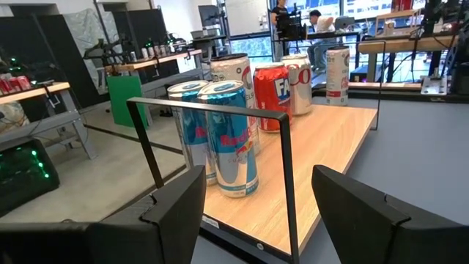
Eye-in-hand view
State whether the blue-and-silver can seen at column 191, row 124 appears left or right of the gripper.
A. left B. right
A
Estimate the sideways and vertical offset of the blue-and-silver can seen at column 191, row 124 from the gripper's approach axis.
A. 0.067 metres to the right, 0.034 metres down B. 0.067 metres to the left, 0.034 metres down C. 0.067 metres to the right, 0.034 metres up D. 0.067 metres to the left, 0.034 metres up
B
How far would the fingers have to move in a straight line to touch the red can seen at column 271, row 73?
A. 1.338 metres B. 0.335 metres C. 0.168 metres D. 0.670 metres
B
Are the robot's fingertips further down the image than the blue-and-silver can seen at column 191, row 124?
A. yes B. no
A
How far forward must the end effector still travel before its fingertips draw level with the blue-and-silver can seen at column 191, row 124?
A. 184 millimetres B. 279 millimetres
A
